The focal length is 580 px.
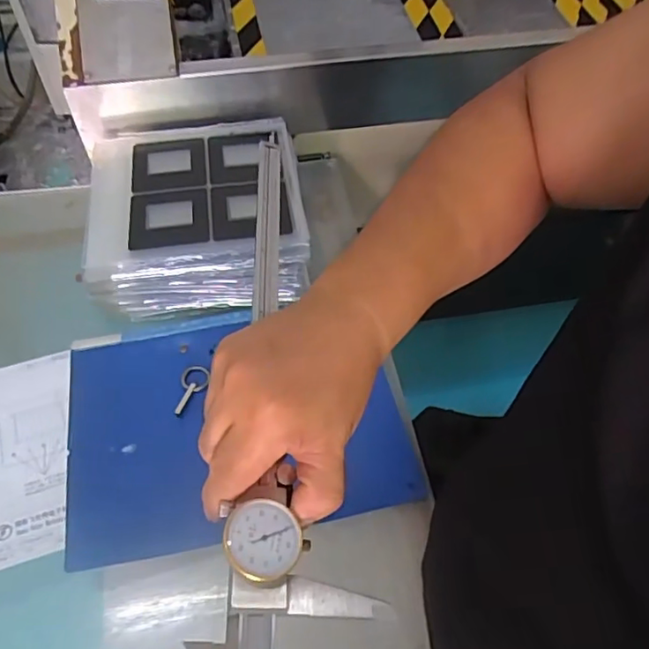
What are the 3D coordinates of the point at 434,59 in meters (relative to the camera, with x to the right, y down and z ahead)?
(0.137, -0.331, 0.721)

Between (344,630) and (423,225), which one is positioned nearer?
(423,225)

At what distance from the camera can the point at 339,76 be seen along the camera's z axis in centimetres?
71.0

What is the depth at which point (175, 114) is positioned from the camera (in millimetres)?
716

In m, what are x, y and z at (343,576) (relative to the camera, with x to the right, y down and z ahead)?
(0.016, 0.215, 0.492)

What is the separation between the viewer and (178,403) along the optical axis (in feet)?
1.862

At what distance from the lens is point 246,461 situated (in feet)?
0.902

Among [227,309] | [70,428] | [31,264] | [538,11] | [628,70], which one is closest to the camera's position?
[628,70]

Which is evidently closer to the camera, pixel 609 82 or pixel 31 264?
pixel 609 82

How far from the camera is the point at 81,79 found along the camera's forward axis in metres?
0.668

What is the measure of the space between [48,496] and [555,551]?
40.8 centimetres

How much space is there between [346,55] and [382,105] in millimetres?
86

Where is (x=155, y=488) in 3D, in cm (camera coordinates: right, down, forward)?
(-15.0, 14.6, 51.1)

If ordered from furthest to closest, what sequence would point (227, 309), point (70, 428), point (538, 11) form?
point (538, 11)
point (227, 309)
point (70, 428)

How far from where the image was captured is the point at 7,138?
2.050 meters

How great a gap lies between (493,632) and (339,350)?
0.602 feet

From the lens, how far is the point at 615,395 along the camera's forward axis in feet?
0.815

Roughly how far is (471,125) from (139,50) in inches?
19.47

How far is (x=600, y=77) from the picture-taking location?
30.0cm

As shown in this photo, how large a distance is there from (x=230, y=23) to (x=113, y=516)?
0.847 meters

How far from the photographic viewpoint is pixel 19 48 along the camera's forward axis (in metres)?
2.177

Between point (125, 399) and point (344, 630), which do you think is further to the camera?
point (125, 399)

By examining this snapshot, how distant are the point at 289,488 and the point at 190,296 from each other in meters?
0.361
